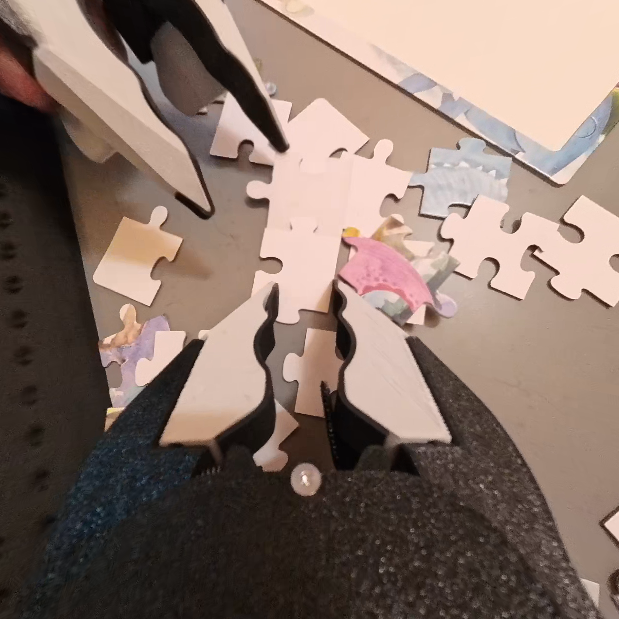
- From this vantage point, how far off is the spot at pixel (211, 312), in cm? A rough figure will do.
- about 16 cm
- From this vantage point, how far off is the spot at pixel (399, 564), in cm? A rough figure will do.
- about 4 cm
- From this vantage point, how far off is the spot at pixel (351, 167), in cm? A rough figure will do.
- about 17 cm
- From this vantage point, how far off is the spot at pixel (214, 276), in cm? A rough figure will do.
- about 16 cm
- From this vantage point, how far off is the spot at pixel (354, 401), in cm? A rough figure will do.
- about 7 cm
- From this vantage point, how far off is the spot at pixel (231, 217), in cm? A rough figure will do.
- about 17 cm
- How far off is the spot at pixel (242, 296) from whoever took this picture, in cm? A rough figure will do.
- about 16 cm
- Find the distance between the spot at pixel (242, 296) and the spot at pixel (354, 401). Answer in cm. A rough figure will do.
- about 11 cm
